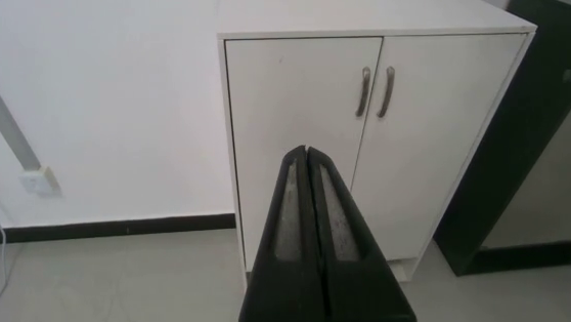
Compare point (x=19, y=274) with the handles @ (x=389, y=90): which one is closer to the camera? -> the handles @ (x=389, y=90)
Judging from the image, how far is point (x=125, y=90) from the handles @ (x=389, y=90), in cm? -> 66.2 cm
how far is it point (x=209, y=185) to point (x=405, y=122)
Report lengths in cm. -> 67.7 cm
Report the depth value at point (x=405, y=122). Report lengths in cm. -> 68.1 cm
